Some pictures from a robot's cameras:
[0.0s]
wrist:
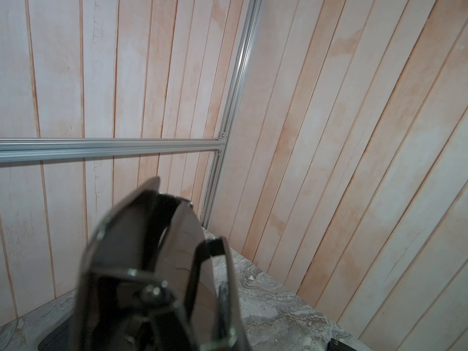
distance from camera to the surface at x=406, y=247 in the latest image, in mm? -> Roughly 562 millimetres from the viewpoint.
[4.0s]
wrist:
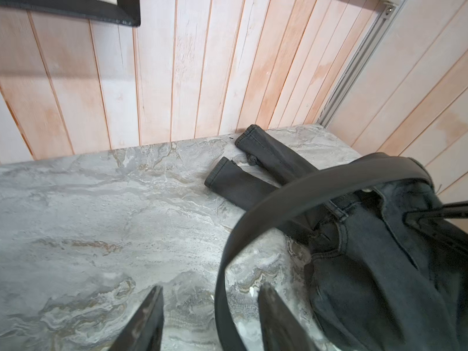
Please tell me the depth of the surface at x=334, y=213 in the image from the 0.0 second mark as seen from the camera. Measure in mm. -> About 635 millimetres.
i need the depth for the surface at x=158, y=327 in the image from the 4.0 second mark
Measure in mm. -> I'd say 78 millimetres.
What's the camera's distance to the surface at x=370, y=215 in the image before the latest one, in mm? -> Depth: 591 millimetres.
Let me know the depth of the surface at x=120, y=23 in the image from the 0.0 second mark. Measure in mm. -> Approximately 377 millimetres.
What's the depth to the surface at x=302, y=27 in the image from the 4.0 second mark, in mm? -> Roughly 504 millimetres from the viewpoint.
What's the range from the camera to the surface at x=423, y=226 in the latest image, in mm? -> Looks like 274 millimetres.
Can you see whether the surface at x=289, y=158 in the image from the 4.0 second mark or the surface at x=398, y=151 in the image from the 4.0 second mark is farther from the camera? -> The surface at x=398, y=151 in the image from the 4.0 second mark, by depth.
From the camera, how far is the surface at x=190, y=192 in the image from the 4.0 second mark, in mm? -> Roughly 390 millimetres.
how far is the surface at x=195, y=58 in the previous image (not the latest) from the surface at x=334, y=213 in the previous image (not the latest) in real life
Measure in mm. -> Around 597 millimetres, point to point.
